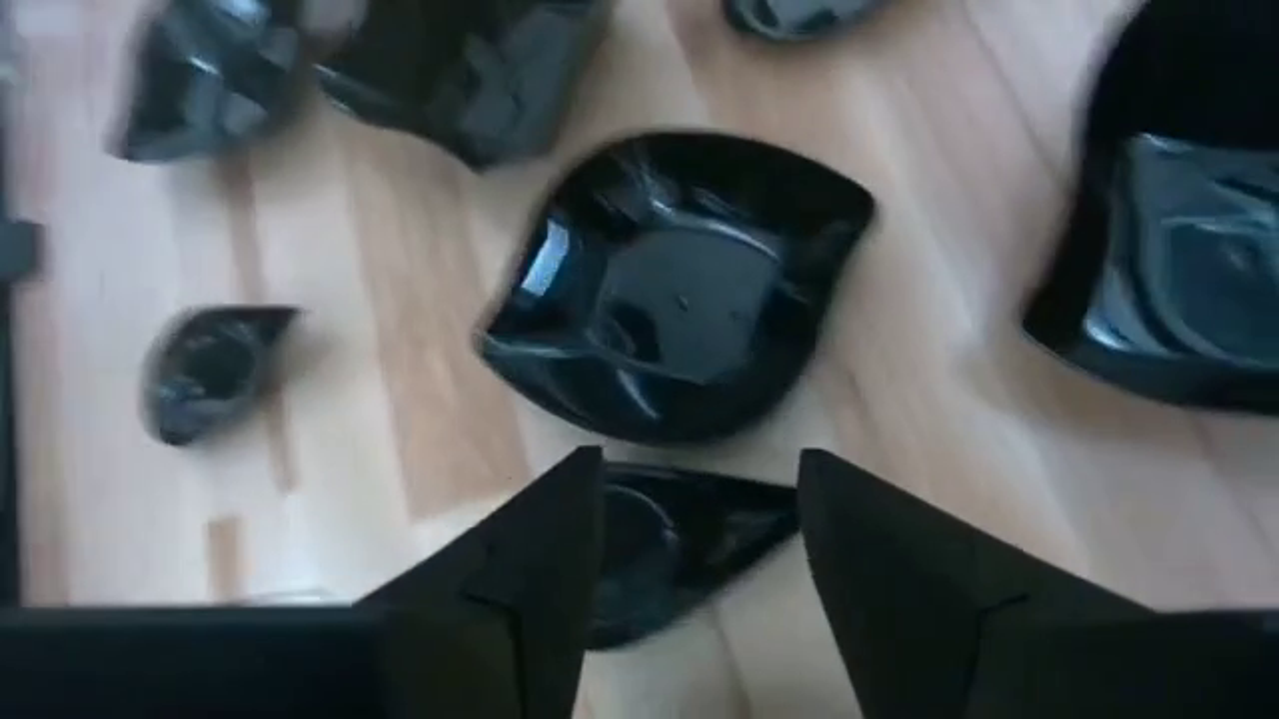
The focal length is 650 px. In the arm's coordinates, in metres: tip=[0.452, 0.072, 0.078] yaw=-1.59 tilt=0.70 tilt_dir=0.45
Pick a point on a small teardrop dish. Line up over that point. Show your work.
Small teardrop dish: pixel (672, 536)
Spot straight below the gripper: (762, 490)
Gap right in the image ≈ -0.023 m
Gap up in the image ≈ -0.011 m
Image right, in the arm's axes = (cos(yaw), sin(yaw)) = (cos(-1.59), sin(-1.59)) = (-0.019, -1.000)
Image up, in the arm's axes = (-sin(yaw), cos(yaw)) = (1.000, -0.019)
Move = gap right * image right + gap up * image up = -0.023 * (-0.019, -1.000) + (-0.011) * (1.000, -0.019) = (-0.011, 0.023) m
Target = tip + move = (0.452, 0.072) + (-0.011, 0.023) = (0.441, 0.095) m
Length of the move = sqrt((-0.011)^2 + 0.023^2) = 0.025 m
Lined up before moving (within 0.02 m)? 0.025 >= 0.02, so no
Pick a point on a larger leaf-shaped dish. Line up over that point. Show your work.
Larger leaf-shaped dish: pixel (672, 280)
Spot straight below the gripper: (762, 490)
Gap right in the image ≈ -0.019 m
Gap up in the image ≈ 0.054 m
Image right, in the arm's axes = (cos(yaw), sin(yaw)) = (cos(-1.59), sin(-1.59)) = (-0.019, -1.000)
Image up, in the arm's axes = (-sin(yaw), cos(yaw)) = (1.000, -0.019)
Move = gap right * image right + gap up * image up = -0.019 * (-0.019, -1.000) + 0.054 * (1.000, -0.019) = (0.054, 0.018) m
Target = tip + move = (0.452, 0.072) + (0.054, 0.018) = (0.506, 0.090) m
Length of the move = sqrt(0.054^2 + 0.018^2) = 0.057 m
Lined up before moving (within 0.02 m)? 0.057 >= 0.02, so no
